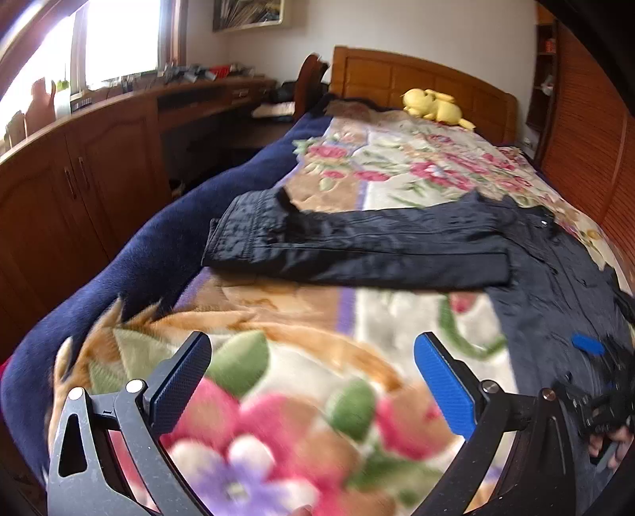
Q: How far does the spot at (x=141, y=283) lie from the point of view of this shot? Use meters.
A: 0.194 meters.
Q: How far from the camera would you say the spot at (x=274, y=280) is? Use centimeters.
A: 24.2 centimeters.
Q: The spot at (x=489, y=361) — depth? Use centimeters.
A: 17.4 centimeters.
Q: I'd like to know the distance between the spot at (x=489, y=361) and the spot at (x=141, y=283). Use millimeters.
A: 341 millimeters.
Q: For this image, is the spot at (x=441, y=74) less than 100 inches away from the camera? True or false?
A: True.
